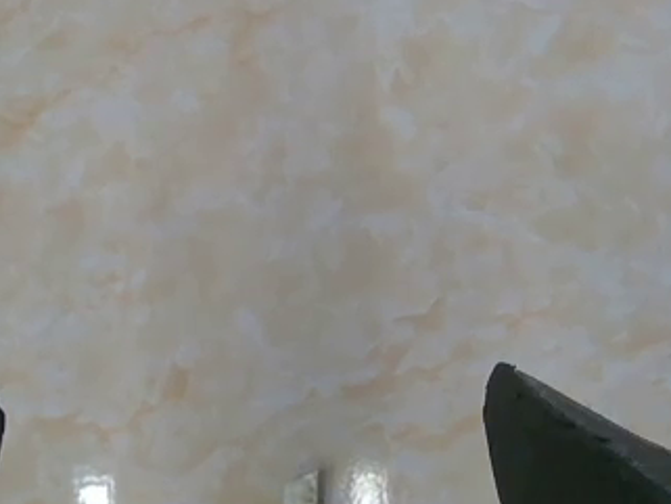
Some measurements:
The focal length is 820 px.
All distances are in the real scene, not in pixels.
- point-to-point distance the point at (x=490, y=166)–the point at (x=492, y=314): 78 mm
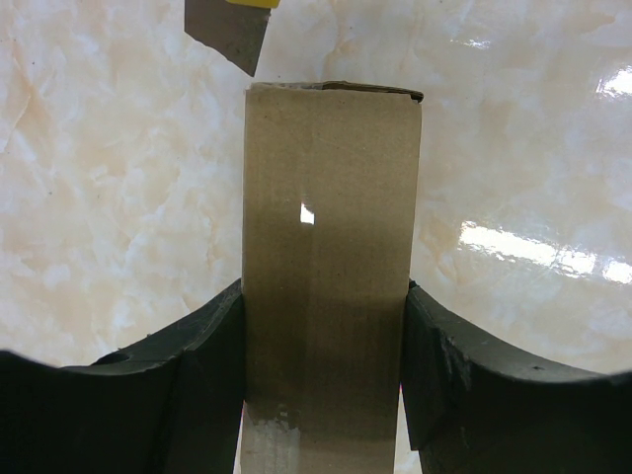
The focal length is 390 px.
- point-to-point distance the point at (x=321, y=207)–the point at (x=212, y=262): 138 mm
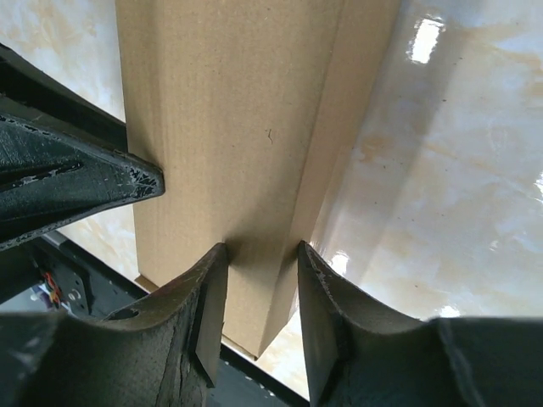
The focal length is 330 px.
- point-to-point distance the point at (x=235, y=313)–the point at (x=489, y=197): 123 mm
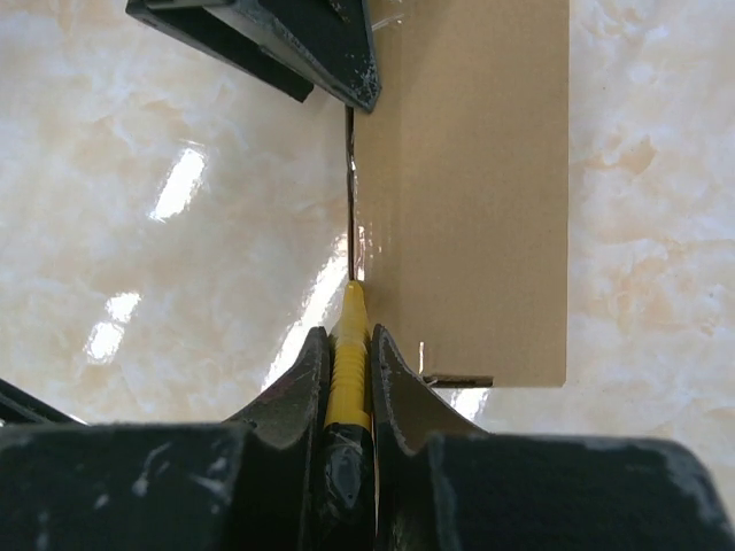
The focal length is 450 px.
- point-to-point distance the point at (x=498, y=82)–the point at (x=455, y=109): 22 mm
